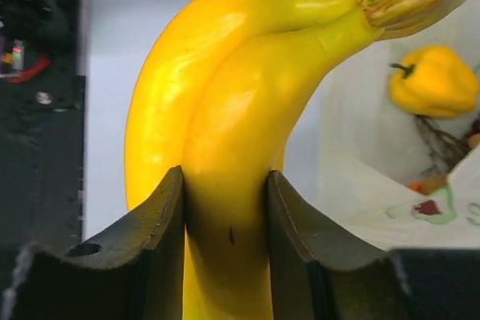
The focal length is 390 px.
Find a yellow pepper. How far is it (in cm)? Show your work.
Pixel: (433, 85)
Edge pixels: (390, 81), (478, 81)
Size in pixels = 478 − 390 = 88 px
Physical size ≈ 9.7 cm
Depth = focal length × physical size / size in pixels = 390 × 9.7 / 88 = 43.0 cm
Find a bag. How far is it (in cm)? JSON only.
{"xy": [373, 152], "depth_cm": 45.6}
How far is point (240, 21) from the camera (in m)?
0.14
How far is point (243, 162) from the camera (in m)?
0.12
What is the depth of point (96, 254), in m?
0.07
